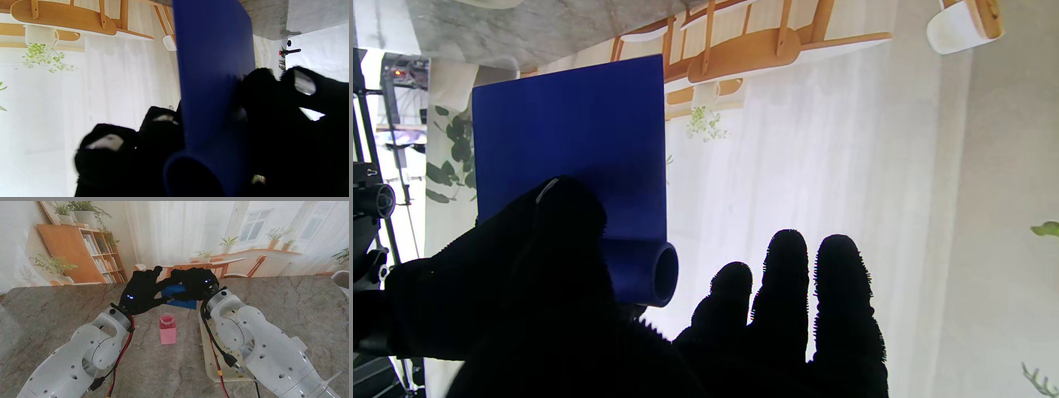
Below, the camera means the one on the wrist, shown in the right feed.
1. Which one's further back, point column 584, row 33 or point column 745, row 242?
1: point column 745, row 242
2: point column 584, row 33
2
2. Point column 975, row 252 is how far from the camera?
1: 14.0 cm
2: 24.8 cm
2
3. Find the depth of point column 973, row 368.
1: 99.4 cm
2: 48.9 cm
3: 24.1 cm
3
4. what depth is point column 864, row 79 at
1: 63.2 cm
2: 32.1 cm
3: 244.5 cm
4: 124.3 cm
2
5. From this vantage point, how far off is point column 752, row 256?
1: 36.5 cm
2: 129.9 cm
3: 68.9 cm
1
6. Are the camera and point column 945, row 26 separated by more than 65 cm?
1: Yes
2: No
2
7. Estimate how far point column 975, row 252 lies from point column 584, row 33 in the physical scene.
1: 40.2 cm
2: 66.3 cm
2
